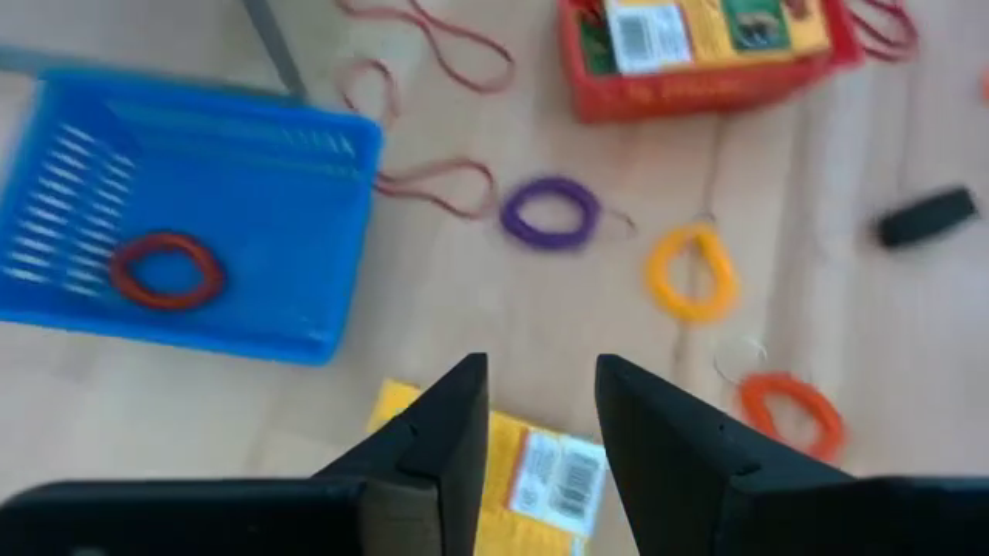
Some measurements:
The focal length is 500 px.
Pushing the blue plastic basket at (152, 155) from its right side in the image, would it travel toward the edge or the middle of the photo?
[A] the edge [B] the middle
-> [A]
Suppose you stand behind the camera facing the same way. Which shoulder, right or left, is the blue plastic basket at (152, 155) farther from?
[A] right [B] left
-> [A]
